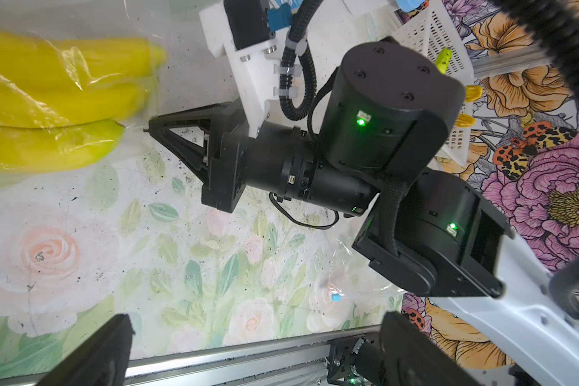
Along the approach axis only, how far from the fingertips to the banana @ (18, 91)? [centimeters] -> 13.0 cm.
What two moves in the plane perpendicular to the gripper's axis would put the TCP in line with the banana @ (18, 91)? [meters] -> Move 0.172 m to the left and 0.059 m up.
